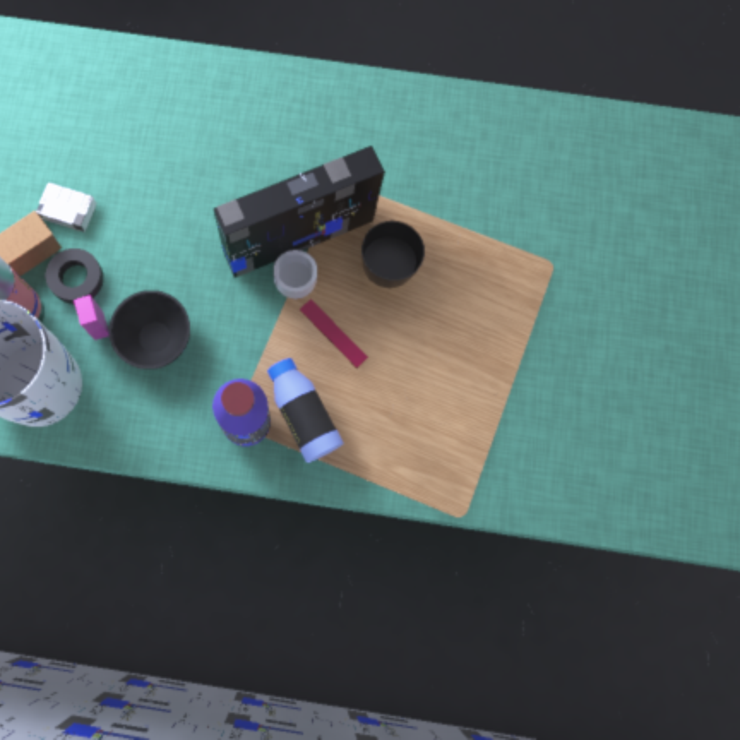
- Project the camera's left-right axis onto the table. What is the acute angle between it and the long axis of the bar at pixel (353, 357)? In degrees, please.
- Approx. 46 degrees.
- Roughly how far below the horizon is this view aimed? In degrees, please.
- Approx. 77 degrees.
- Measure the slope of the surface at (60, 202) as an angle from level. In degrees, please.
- Approx. 0 degrees.
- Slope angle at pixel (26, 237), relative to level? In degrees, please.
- Approx. 1 degree.
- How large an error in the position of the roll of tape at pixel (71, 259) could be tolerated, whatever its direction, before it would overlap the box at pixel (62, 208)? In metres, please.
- Approx. 0.026 meters.
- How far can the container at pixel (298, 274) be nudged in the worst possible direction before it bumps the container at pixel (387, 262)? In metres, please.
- Approx. 0.050 meters.
